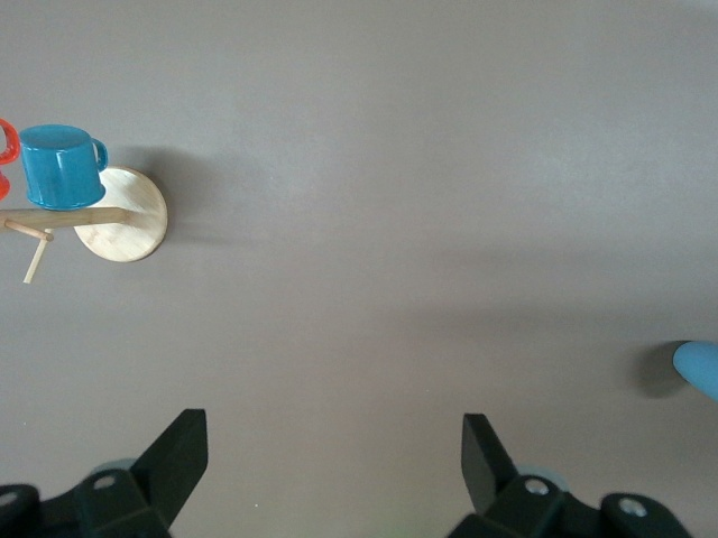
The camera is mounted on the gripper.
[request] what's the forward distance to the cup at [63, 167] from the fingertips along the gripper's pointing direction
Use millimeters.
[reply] approx. 295 mm
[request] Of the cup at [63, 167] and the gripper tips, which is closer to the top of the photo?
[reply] the cup at [63, 167]
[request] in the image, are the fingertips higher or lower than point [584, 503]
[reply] higher
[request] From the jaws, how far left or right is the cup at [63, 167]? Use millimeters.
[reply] left by 300 mm
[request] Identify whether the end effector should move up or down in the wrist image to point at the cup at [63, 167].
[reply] up
